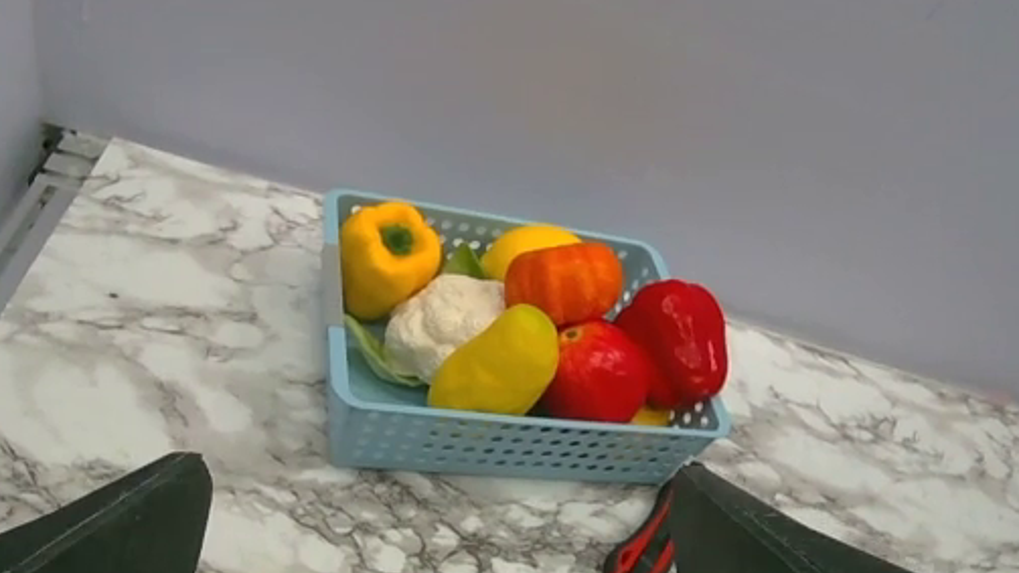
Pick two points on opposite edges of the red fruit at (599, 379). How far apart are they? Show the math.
Actual size ≈ 6.9 cm
Edges: (588, 419), (614, 326)
Apparent size = √((614 − 588)² + (419 − 326)²) = 97 px
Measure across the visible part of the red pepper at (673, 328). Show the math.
Actual size ≈ 9.0 cm
Edges: (655, 284), (703, 398)
Apparent size = √((703 − 655)² + (398 − 284)²) = 124 px
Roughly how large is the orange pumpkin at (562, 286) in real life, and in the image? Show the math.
Actual size ≈ 8.6 cm
Edges: (504, 296), (624, 276)
Apparent size = √((624 − 504)² + (296 − 276)²) = 122 px
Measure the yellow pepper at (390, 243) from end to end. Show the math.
Actual size ≈ 8.1 cm
Edges: (390, 201), (390, 308)
Apparent size = 308 − 201 = 107 px
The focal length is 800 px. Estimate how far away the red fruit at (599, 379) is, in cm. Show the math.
Distance from the camera = focal length × actual size / apparent size = 800 × 6.9 / 97 = 56.9 cm
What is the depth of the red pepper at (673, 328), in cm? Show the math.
Distance from the camera = focal length × actual size / apparent size = 800 × 9.0 / 124 = 58.1 cm
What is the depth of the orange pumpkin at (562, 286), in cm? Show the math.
Distance from the camera = focal length × actual size / apparent size = 800 × 8.6 / 122 = 56.4 cm
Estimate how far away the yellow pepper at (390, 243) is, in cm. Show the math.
Distance from the camera = focal length × actual size / apparent size = 800 × 8.1 / 107 = 60.6 cm
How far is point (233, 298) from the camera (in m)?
0.619
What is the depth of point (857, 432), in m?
0.768
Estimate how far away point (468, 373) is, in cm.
51.1
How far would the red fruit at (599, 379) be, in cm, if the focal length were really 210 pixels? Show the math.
Distance from the camera = focal length × actual size / apparent size = 210 × 6.9 / 97 = 14.9 cm
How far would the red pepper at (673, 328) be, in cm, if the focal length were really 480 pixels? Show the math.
Distance from the camera = focal length × actual size / apparent size = 480 × 9.0 / 124 = 34.8 cm
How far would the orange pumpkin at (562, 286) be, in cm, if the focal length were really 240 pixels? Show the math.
Distance from the camera = focal length × actual size / apparent size = 240 × 8.6 / 122 = 16.9 cm
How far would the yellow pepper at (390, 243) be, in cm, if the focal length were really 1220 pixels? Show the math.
Distance from the camera = focal length × actual size / apparent size = 1220 × 8.1 / 107 = 92.4 cm
